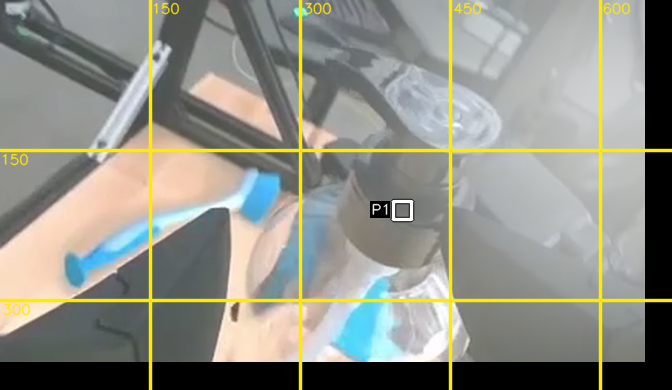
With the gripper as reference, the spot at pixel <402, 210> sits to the right.
